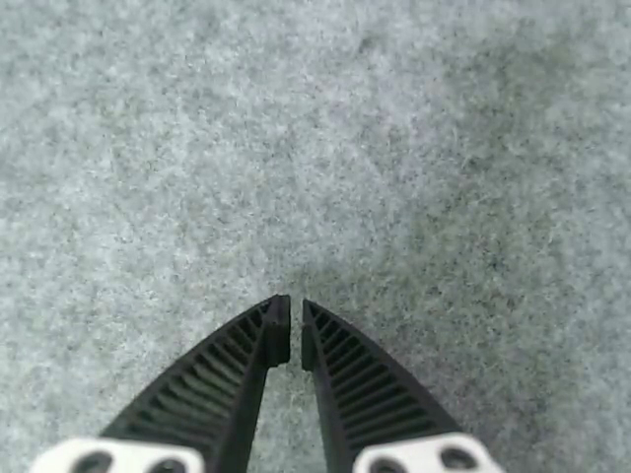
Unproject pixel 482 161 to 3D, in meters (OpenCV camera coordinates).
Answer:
(0.051, -0.024, 0.144)

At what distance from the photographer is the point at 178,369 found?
0.307 ft

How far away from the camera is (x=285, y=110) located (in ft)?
0.473

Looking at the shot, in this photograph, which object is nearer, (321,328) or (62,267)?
(321,328)

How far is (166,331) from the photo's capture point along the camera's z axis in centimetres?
13.6

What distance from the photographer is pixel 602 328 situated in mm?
139

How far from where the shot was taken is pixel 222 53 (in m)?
0.146

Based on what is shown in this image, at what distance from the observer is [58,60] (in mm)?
145

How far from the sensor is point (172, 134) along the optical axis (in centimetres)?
14.3

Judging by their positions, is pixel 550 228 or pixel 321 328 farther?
pixel 550 228

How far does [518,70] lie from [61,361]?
17.1 cm

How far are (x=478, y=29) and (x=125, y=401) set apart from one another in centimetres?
16.2

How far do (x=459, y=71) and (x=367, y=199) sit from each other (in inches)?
2.07

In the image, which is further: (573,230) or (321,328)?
(573,230)

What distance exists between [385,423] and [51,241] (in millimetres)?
116

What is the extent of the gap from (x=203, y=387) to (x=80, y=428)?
0.070 metres

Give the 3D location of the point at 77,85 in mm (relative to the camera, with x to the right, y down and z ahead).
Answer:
(-80, -49, 144)

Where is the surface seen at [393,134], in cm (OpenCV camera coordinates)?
(2.2, -3.3, 14.4)

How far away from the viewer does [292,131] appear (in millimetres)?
144

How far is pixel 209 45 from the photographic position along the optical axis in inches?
5.75

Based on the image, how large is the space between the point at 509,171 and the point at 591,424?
0.267 ft
